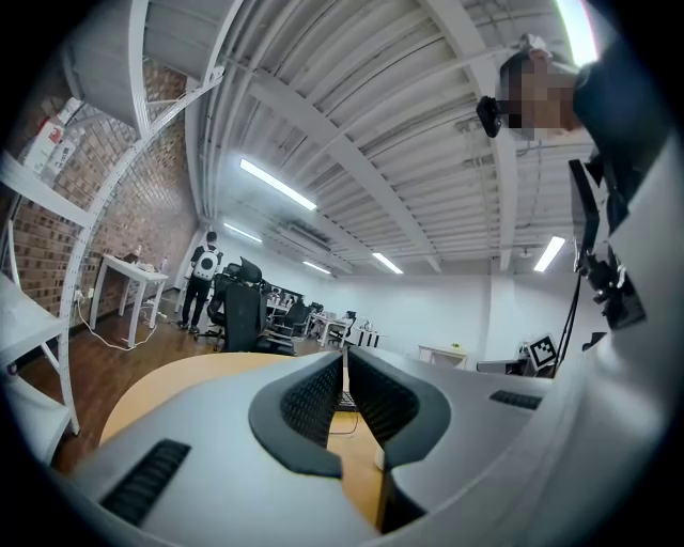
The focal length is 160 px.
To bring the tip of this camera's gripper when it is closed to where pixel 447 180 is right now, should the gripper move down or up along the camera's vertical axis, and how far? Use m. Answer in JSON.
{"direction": "up", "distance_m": 1.265}

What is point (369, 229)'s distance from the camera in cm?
336.9

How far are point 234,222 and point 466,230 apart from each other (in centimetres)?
538.5

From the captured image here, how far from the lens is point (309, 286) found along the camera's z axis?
17.207 feet

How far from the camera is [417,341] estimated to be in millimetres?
3564

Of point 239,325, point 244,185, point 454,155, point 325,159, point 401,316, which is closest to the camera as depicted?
point 239,325

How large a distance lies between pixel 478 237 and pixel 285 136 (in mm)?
3598

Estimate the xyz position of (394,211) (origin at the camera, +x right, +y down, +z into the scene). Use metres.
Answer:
(0.776, -0.944, 2.304)

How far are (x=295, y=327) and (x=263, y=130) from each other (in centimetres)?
298.2

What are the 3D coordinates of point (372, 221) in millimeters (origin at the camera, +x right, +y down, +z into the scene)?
(564, -1014, 3074)

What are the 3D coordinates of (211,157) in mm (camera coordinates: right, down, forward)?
(-1895, -1651, 1611)

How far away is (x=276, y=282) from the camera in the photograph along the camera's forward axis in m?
4.58

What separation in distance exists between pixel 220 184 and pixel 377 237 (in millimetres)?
3732

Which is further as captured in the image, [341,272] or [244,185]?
[341,272]

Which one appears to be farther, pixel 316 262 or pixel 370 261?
pixel 316 262

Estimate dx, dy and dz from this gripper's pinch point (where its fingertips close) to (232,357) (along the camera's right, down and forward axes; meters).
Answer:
(-0.429, 0.267, 0.388)

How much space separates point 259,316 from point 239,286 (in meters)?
0.63

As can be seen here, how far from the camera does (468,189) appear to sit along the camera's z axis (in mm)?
1713

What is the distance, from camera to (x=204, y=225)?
359.2cm

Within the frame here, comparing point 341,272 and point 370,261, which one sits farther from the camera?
point 341,272

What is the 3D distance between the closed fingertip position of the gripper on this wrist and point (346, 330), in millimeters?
4530

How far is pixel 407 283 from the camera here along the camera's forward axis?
4.23m

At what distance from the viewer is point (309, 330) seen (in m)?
4.81

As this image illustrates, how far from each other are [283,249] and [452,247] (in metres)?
4.47

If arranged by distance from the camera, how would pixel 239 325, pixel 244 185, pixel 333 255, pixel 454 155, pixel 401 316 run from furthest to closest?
pixel 333 255 > pixel 401 316 > pixel 244 185 > pixel 454 155 > pixel 239 325

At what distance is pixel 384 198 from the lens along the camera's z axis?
2.12 metres

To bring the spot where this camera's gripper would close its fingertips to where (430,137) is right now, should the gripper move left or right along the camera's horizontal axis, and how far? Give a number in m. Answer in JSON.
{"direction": "right", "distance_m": 0.905}
